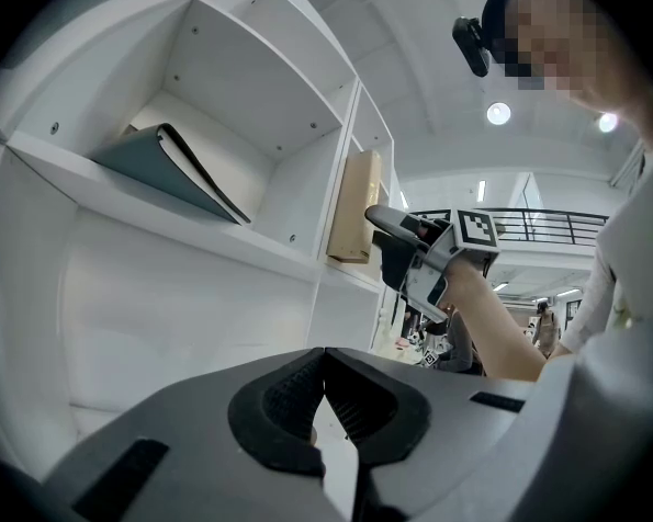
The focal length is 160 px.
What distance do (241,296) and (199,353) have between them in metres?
0.17

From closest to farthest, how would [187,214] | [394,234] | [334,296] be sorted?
1. [187,214]
2. [394,234]
3. [334,296]

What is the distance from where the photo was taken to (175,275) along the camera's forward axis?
0.883 ft

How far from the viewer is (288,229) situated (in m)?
0.31

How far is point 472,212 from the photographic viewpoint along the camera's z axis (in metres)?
0.18

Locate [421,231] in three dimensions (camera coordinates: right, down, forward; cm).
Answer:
(12.8, -4.0, 20.4)

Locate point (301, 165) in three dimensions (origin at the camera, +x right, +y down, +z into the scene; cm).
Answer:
(-5.8, -22.6, 35.6)

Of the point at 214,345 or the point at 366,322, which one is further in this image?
the point at 366,322

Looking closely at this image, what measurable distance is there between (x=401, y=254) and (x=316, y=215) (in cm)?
14.8

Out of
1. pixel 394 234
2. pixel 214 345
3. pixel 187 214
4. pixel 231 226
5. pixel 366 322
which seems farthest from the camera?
pixel 366 322

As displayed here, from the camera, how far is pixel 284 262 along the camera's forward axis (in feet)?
0.83

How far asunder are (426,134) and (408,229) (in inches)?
176.71

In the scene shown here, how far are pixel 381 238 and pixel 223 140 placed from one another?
0.45 m

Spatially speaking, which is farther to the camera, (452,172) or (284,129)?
(452,172)

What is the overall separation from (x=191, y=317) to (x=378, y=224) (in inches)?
16.30

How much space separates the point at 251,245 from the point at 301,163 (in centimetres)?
28.0

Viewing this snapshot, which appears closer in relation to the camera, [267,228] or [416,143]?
[267,228]

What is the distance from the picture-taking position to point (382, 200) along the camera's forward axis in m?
0.54

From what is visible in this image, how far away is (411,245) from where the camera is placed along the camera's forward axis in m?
0.22

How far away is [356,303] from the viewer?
50.2 centimetres

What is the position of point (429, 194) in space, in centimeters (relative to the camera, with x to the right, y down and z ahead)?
(287.9, -187.2, 406.7)

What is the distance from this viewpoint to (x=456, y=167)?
3.26m

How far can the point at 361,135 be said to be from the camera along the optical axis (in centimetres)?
59.4
